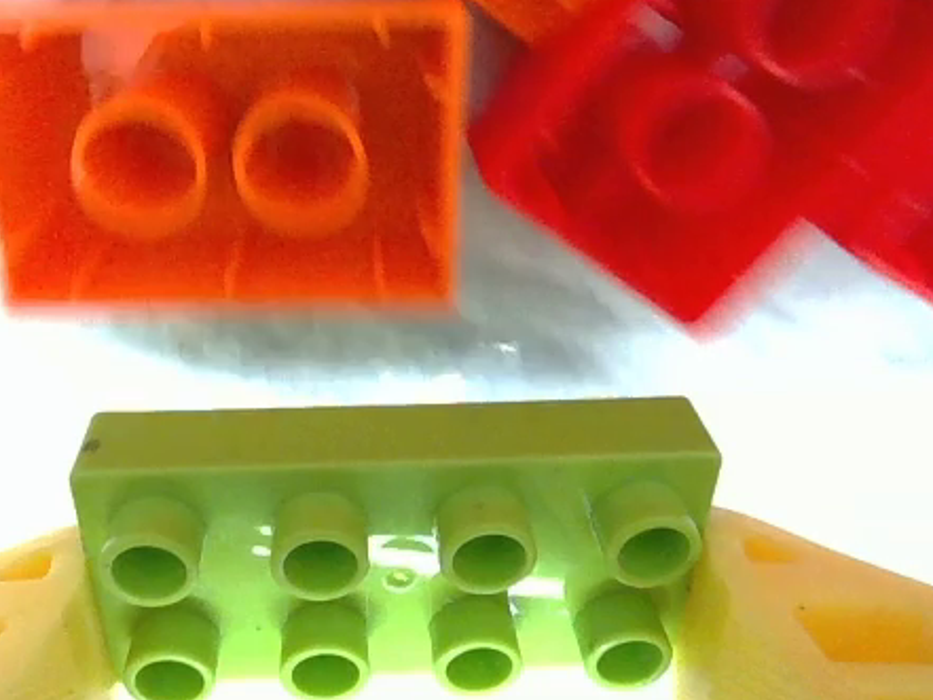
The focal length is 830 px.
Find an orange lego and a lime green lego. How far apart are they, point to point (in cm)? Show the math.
Orange lego: pixel (238, 144), depth ≈ 8.1 cm
Lime green lego: pixel (462, 542), depth ≈ 8.0 cm
Gap across the image ≈ 4.4 cm
Depth gap = 8.1 - 8.0 = 0.1 cm
Distance = √(gap across the image² + depth gap²) = √(4.4² + 0.1²) = 4.4 cm
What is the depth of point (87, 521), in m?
0.08
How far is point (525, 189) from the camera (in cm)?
8.4
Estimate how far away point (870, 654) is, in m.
0.07
